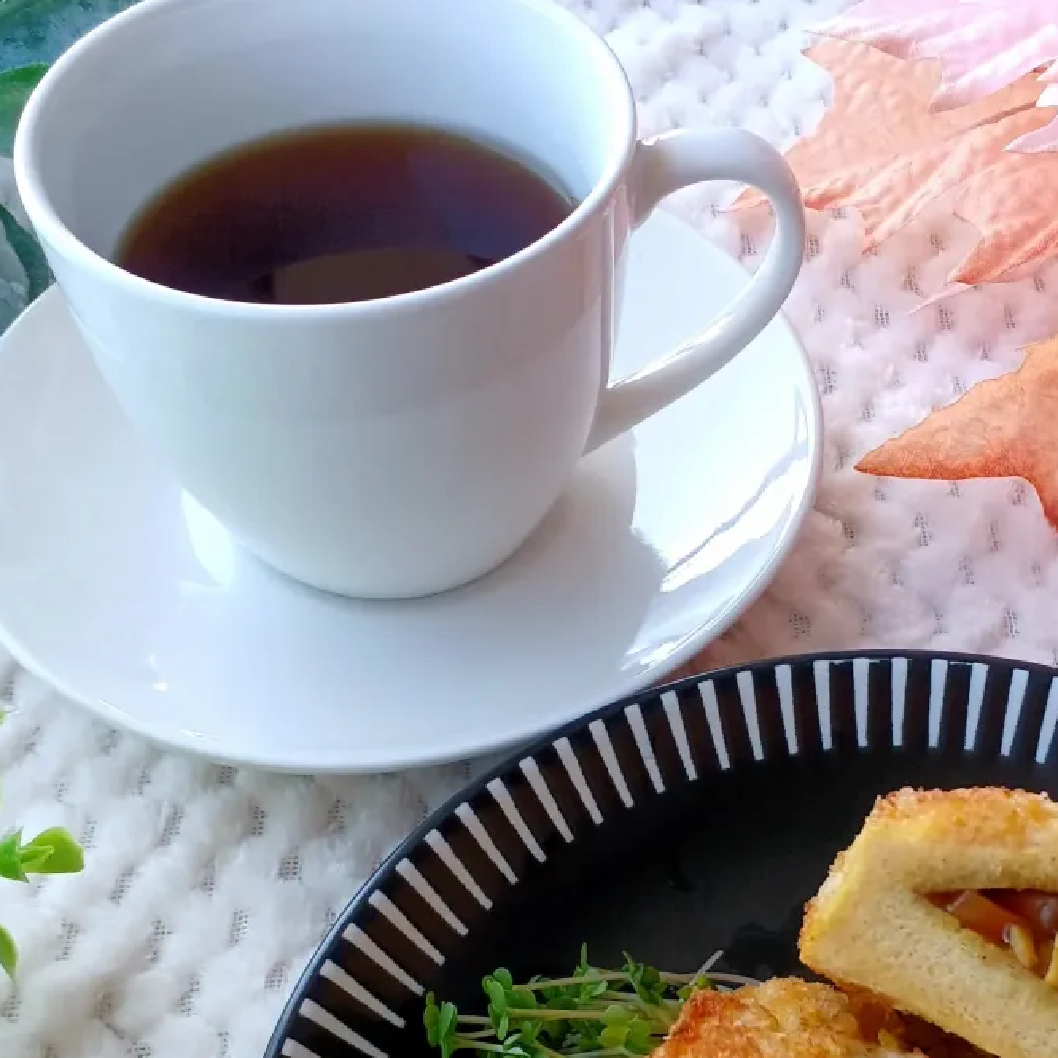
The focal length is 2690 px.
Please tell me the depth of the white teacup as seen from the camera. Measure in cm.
35.4 centimetres.
